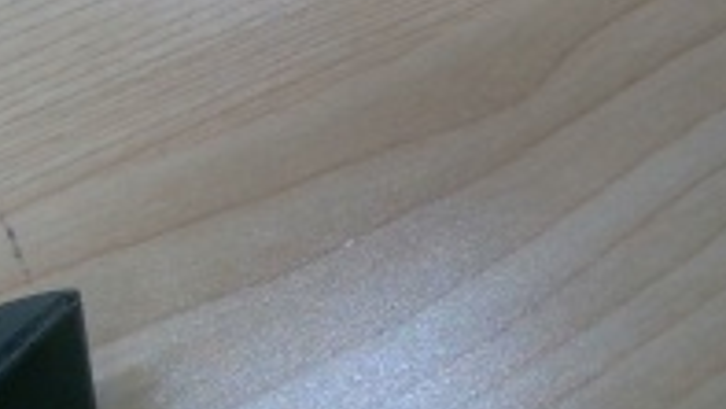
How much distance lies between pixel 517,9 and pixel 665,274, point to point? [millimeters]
54 mm.

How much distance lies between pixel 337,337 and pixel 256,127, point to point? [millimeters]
39 mm.

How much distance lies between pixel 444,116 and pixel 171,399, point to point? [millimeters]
61 mm.

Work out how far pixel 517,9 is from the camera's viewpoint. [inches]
5.6 in.

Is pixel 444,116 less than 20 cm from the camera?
Yes.

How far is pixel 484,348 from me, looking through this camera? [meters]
0.110 m.

